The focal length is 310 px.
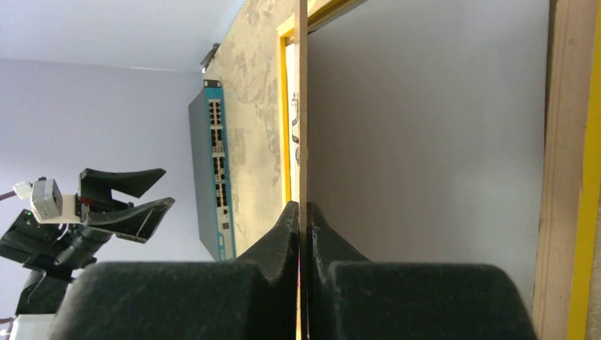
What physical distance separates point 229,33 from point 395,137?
1.788ft

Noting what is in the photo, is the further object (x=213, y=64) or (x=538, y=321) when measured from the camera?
(x=213, y=64)

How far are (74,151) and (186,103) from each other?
13.49 inches

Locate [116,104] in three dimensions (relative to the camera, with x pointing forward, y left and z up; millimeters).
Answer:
(910, 566, 211)

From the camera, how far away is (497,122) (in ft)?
0.60

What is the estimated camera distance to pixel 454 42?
202 mm

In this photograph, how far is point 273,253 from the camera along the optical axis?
83 millimetres

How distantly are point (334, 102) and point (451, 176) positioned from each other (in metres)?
0.16

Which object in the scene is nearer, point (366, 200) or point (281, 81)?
point (366, 200)

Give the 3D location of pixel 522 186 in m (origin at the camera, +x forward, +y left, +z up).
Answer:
(0.174, -0.124, -0.007)

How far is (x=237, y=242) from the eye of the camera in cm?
76.0

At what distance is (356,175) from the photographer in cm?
31.2

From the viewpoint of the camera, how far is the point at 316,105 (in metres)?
0.37

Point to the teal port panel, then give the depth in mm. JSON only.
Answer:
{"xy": [215, 170], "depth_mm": 754}

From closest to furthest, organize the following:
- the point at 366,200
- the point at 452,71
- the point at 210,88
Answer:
the point at 452,71 < the point at 366,200 < the point at 210,88

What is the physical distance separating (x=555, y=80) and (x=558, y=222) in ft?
0.24

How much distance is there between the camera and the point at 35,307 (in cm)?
48.2

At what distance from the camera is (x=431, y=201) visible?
0.23m
